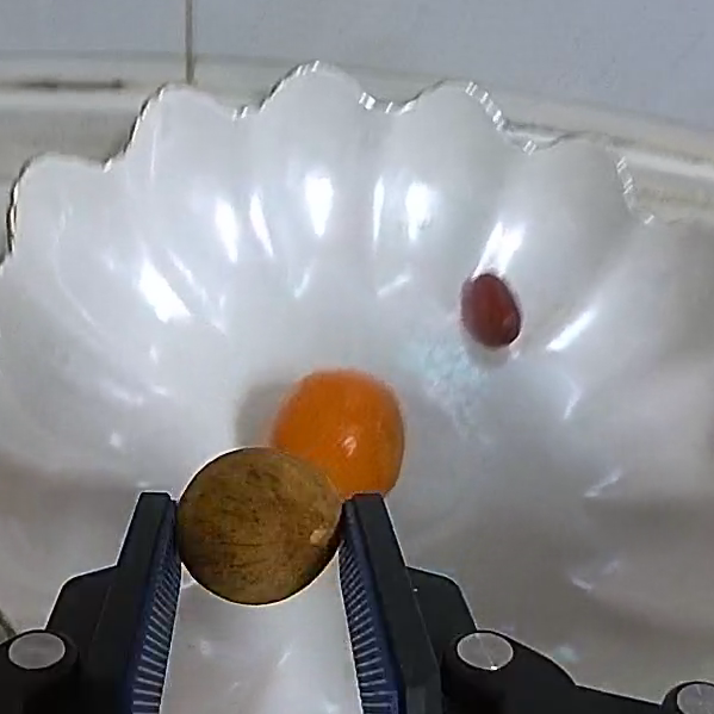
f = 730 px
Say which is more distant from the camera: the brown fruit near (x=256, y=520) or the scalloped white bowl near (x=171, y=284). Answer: The scalloped white bowl
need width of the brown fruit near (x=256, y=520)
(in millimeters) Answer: 25 mm
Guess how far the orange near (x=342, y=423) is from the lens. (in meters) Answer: 0.208 m
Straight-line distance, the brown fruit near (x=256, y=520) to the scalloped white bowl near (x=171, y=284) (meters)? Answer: 0.168 m
